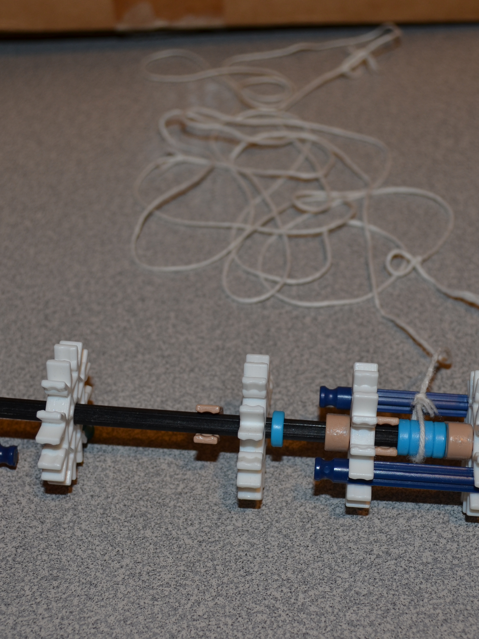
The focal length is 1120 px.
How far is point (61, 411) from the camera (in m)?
0.293
